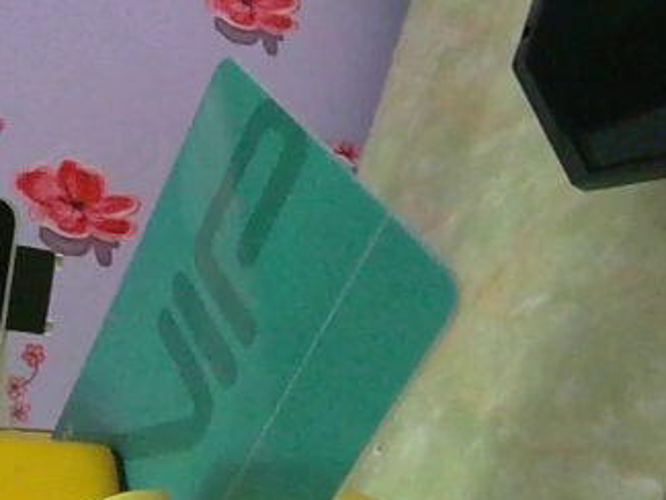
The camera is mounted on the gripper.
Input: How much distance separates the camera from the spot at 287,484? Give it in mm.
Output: 81 millimeters
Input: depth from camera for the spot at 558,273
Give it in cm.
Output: 42.3 centimeters
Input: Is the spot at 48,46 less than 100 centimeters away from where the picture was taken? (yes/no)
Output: yes
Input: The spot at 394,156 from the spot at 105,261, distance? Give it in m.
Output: 0.278 meters
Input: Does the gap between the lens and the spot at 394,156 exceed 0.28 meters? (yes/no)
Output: yes
